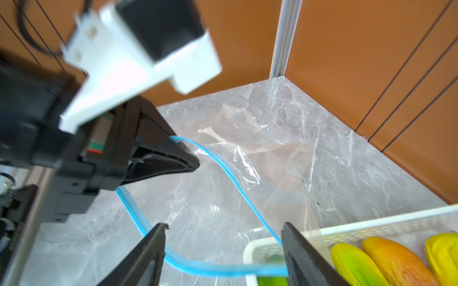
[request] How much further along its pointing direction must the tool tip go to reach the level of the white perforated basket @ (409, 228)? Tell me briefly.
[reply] Roughly 8.9 centimeters ahead of the tips.
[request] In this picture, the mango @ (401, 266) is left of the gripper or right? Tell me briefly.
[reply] Looks like right.
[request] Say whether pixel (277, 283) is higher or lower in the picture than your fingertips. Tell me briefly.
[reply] In the picture, pixel (277, 283) appears lower than the fingertips.
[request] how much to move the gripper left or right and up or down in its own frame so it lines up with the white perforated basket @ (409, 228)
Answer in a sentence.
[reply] Move 25.9 centimeters right and 11.7 centimeters down.
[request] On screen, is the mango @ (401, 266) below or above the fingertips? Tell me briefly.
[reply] The mango @ (401, 266) appears below the fingertips in the photo.
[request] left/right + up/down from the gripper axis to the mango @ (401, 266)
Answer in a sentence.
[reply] Go 21.8 centimeters right and 13.1 centimeters down.
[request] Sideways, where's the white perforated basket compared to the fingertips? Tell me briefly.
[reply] Should be 25.9 centimeters right.
